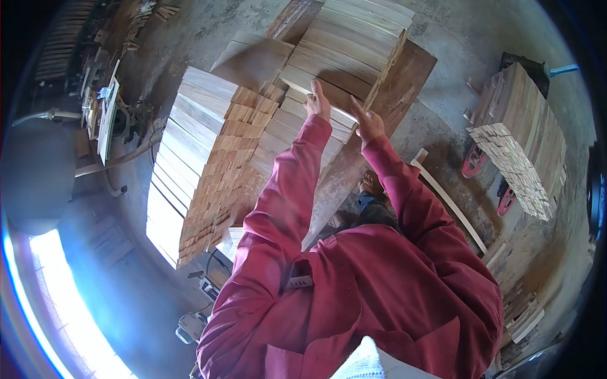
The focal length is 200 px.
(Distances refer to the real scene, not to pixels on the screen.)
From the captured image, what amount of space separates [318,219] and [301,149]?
42.2 centimetres

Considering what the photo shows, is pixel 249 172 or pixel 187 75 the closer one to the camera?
pixel 187 75

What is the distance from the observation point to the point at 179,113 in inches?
18.54

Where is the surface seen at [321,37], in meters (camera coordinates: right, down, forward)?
(0.048, -0.430, 0.419)

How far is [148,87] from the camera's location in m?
2.019

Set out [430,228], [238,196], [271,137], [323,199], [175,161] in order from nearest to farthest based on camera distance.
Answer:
[430,228], [175,161], [271,137], [323,199], [238,196]

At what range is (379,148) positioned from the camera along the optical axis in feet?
1.302

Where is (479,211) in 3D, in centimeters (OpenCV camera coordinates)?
(147.2, 17.1, 113.3)

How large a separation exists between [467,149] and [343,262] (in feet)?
4.843

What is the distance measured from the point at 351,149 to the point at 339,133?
0.119 metres

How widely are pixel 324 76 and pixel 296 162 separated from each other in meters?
0.259

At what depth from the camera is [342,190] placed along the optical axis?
0.718m

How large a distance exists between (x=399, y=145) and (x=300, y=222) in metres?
1.202

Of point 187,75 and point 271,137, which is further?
point 271,137

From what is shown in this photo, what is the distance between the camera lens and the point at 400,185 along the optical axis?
38.4 centimetres

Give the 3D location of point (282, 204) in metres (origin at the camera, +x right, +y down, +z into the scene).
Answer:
(-0.041, 0.025, 0.353)

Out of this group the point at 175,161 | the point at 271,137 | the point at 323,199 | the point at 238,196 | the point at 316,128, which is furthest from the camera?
the point at 238,196

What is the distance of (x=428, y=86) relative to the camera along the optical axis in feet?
3.573

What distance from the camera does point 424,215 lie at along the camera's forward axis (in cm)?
35.1

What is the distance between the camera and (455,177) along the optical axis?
1166mm

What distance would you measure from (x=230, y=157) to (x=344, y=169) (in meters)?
0.395

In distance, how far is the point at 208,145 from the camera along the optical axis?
0.462 metres

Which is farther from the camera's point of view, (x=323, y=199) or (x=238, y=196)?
(x=238, y=196)
